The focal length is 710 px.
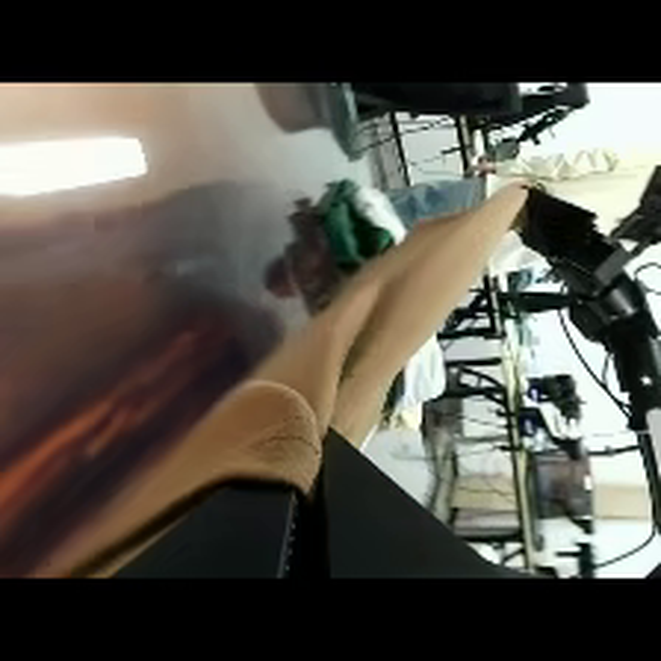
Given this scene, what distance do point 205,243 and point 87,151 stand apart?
0.570ft

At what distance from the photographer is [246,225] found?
77.5 centimetres

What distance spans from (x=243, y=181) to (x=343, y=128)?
0.419 metres

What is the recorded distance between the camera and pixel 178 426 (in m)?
0.595

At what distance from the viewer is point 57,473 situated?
1.513 ft

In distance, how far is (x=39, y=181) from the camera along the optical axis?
0.484m

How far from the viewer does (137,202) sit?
1.936 ft

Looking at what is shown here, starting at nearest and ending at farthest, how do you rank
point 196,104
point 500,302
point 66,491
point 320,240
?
point 66,491
point 196,104
point 320,240
point 500,302

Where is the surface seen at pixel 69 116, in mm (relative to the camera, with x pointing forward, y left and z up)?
(519, 175, 165)

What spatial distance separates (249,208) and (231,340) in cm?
17.0

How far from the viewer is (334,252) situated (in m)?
1.006

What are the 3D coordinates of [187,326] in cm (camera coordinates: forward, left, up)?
(63.4, 10.8, 1.4)

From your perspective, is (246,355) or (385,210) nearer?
(246,355)

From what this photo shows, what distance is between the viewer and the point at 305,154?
38.13 inches

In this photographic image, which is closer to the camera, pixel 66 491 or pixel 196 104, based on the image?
pixel 66 491

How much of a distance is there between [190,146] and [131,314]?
209 mm

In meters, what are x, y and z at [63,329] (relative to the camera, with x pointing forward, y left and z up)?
(0.487, 0.168, 0.009)

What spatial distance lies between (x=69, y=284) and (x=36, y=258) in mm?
33

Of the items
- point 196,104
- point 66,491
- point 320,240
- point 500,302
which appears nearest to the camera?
point 66,491

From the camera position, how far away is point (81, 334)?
50.2cm

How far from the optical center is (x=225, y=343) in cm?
69.5

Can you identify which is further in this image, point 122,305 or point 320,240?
point 320,240

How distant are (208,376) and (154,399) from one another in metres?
0.089
